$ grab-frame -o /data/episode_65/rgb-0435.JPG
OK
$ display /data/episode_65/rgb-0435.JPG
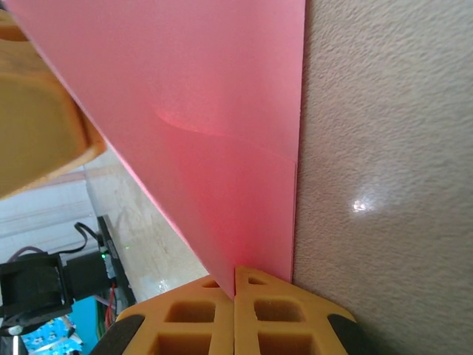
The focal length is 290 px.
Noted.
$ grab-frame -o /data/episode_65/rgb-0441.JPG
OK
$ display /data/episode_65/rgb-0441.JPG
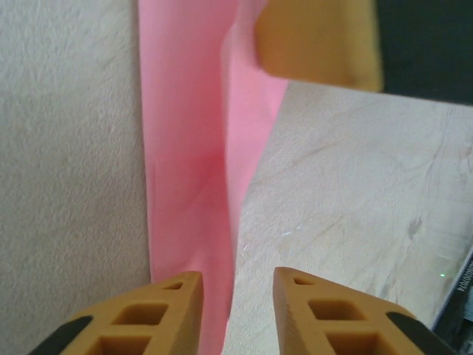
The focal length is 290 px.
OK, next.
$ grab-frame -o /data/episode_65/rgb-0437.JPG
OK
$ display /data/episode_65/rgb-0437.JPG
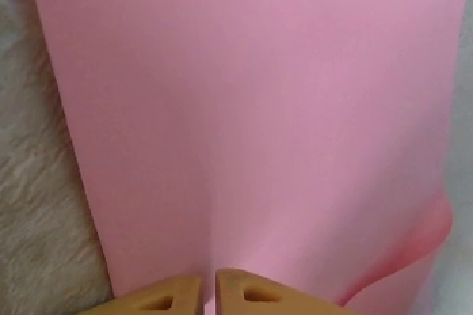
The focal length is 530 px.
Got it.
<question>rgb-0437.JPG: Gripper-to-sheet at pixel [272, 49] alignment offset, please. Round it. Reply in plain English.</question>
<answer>For a straight-on approach to the sheet at pixel [272, 49], shift the end effector 1 cm right and 4 cm up.</answer>
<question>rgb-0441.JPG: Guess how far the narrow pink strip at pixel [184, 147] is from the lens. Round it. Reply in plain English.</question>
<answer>The narrow pink strip at pixel [184, 147] lies at roughly 10 cm from the camera.</answer>
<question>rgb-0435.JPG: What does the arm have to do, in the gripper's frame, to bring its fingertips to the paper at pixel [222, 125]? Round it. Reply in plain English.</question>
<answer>For the tool tip to get to the paper at pixel [222, 125], move it 0 cm left, 5 cm up and 0 cm forward.</answer>
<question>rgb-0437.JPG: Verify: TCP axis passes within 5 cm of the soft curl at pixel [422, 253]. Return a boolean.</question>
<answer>false</answer>
